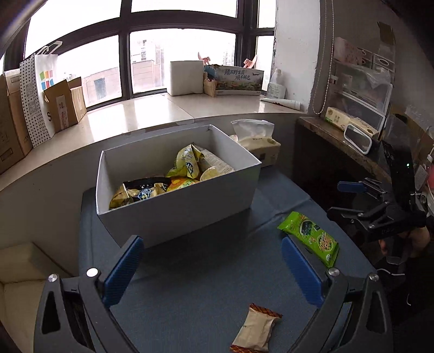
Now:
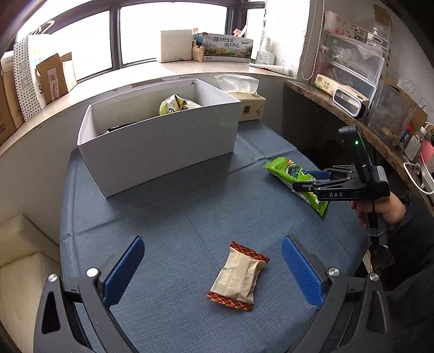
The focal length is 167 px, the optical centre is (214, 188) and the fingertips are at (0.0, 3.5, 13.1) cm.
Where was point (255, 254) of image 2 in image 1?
[270, 312]
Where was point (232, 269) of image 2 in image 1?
[250, 326]
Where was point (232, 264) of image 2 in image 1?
[251, 322]
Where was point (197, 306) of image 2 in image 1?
out of view
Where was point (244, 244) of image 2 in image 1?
[261, 305]
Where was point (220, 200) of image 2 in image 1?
[239, 262]
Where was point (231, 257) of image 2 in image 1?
[250, 316]
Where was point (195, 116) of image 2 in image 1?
[217, 183]
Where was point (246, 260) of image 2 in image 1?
[264, 319]
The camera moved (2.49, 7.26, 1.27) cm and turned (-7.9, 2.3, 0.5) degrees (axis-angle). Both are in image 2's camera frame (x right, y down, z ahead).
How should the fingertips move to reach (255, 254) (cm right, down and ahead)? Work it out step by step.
Same point in image 1: (270, 312)
Lens distortion: too large to triangulate
Depth ≈ 20.7 cm
Right of the camera ≈ 5.5 cm
Down from the camera ≈ 8.9 cm
Offset = (right, down, depth) - fingertips = (5.5, 8.9, 20.7) - (0.0, 3.5, 13.1) = (5.5, 5.4, 7.6) cm
Is that point where the fingertips would close? no
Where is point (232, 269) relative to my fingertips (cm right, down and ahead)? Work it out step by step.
Same point in image 1: (250, 326)
Lens distortion: too large to triangulate
Depth ≈ 18.8 cm
Right of the camera ≈ 2.2 cm
Down from the camera ≈ 10.0 cm
Offset = (right, down, depth) - fingertips = (2.2, 10.0, 18.8) - (0.0, 3.5, 13.1) = (2.2, 6.5, 5.7) cm
Is that point where the fingertips would close? no
